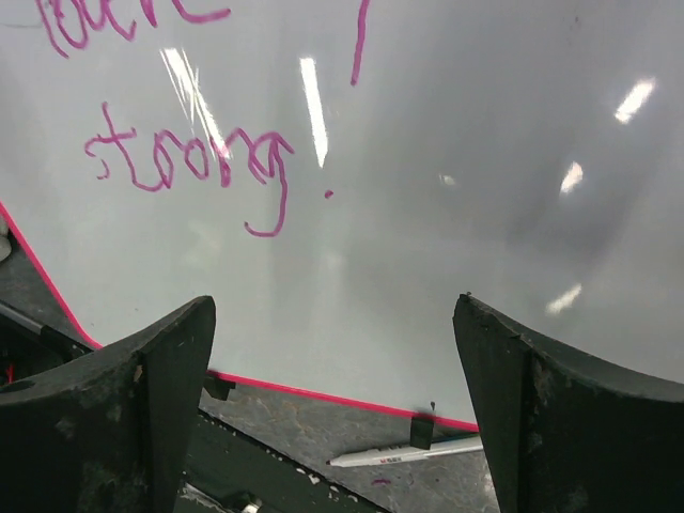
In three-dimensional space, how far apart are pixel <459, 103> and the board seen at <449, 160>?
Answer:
2.1 cm
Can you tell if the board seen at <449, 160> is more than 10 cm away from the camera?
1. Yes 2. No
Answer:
1. Yes
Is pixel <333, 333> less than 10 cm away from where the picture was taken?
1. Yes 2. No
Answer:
2. No
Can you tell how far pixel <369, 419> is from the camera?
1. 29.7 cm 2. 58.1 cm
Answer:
1. 29.7 cm
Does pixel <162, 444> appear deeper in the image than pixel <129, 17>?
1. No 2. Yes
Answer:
1. No
